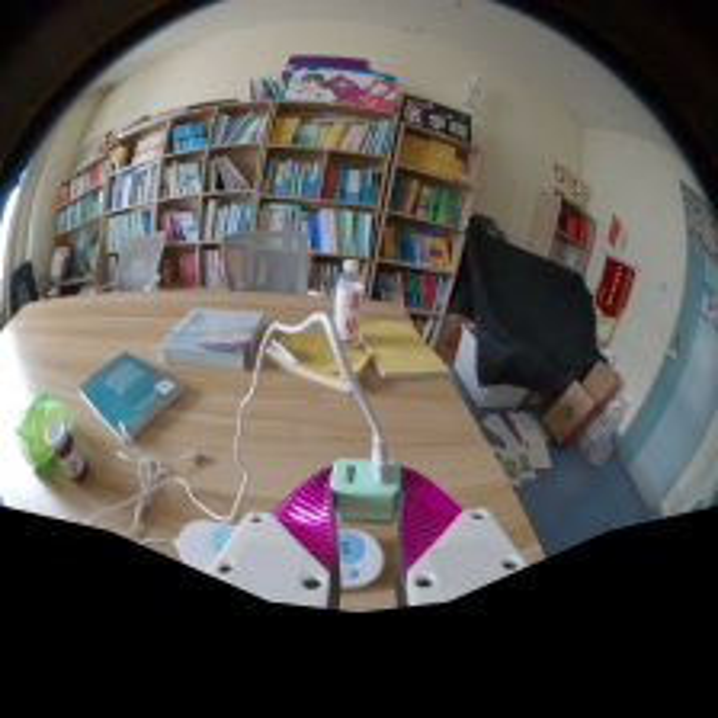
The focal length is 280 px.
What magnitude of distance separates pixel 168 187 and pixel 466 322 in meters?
2.484

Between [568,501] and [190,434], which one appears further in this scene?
[568,501]

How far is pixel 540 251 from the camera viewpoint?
194.7cm

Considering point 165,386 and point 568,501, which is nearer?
point 165,386

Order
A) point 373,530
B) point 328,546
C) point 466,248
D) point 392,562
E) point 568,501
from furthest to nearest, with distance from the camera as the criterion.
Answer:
point 466,248 → point 568,501 → point 373,530 → point 392,562 → point 328,546

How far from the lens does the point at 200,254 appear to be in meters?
1.594

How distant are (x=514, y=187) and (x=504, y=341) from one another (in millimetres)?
1429

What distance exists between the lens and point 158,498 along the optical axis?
0.266 meters

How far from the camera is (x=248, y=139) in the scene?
4.120 feet

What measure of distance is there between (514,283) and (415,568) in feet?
6.758

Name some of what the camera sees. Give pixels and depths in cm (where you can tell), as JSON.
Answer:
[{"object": "white cable", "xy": [344, 363]}, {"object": "black chair", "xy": [514, 306], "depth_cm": 168.6}, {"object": "yellow box", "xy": [399, 350], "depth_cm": 68.7}, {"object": "pale green charger block", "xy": [363, 485], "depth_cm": 11.9}, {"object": "teal book", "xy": [129, 395], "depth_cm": 37.8}, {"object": "grey book", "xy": [216, 331], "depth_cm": 57.1}]

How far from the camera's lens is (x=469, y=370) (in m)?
1.935

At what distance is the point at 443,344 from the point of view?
2.232 meters

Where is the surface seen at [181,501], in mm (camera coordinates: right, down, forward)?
(-237, 189, 276)

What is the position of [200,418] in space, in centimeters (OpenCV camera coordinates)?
(-27.0, 10.1, 41.2)

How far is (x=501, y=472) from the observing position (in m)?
0.413

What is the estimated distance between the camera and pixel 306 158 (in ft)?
4.782

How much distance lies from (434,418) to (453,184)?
74.49 inches
